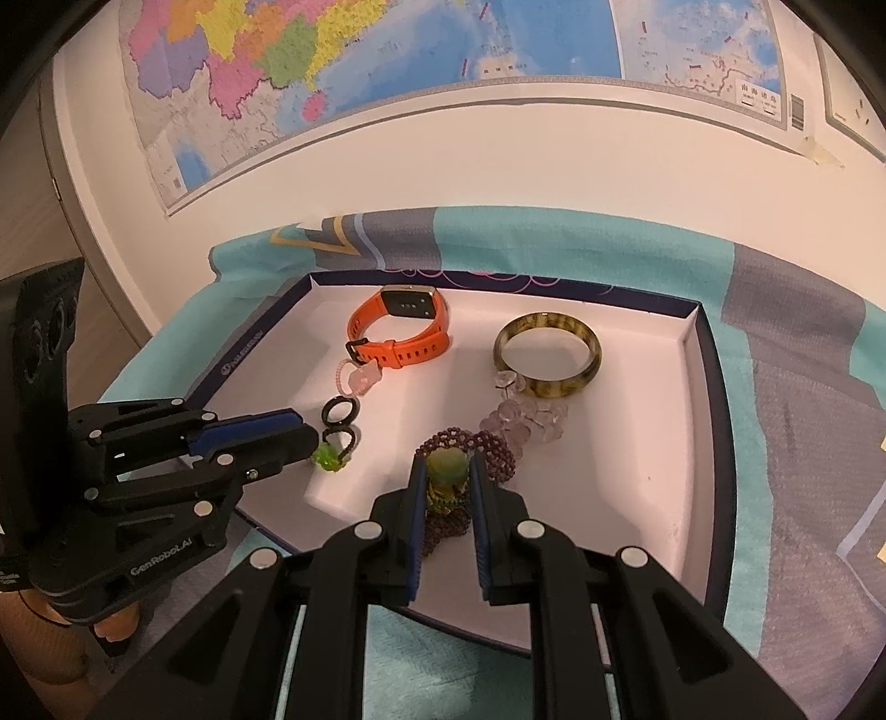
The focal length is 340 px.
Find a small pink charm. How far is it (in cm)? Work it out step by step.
Position in the image: (360, 380)
Opposite edges: (351, 390), (378, 366)
Size in pixels = √((378 − 351)² + (390 − 366)²) = 36 px
Actual size ≈ 2.1 cm
Distance = focal length × actual size ÷ size in pixels = 340 × 2.1 ÷ 36 = 19.8 cm
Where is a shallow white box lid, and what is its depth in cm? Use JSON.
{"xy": [636, 443], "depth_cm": 14.2}
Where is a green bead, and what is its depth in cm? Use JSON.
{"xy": [327, 456], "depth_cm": 16.0}
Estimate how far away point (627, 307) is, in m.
0.18
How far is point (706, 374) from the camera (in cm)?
13.6
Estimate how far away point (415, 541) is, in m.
0.08
